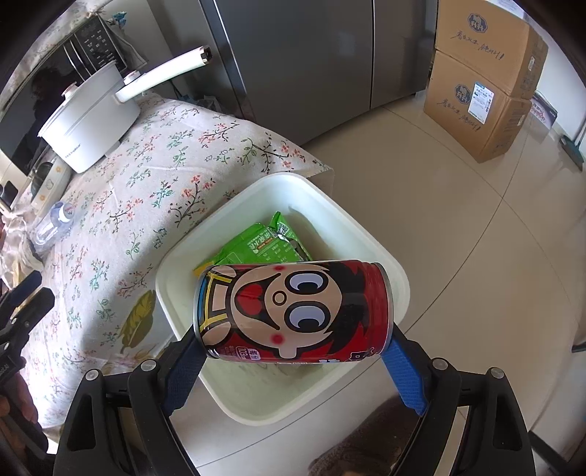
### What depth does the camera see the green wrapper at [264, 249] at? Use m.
About 0.289 m

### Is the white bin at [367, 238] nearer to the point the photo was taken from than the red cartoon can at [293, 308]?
No

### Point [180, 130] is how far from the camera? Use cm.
About 27.8 cm

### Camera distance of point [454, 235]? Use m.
About 0.473 m

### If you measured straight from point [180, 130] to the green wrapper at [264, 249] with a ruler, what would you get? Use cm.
About 23.4 cm

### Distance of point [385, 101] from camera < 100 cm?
Yes

